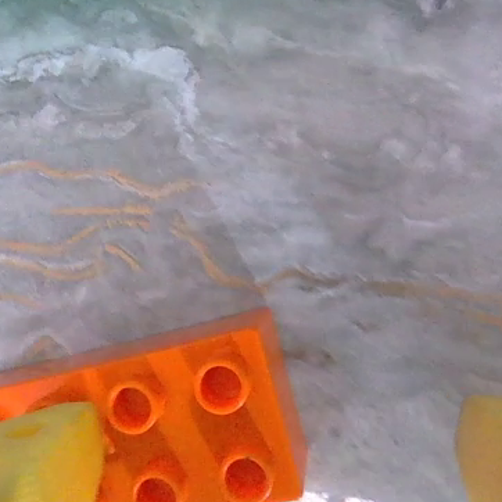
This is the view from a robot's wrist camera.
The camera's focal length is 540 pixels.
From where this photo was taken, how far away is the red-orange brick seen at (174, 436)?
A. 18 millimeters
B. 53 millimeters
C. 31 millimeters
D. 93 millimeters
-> D
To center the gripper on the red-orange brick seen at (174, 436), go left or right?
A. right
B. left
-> B
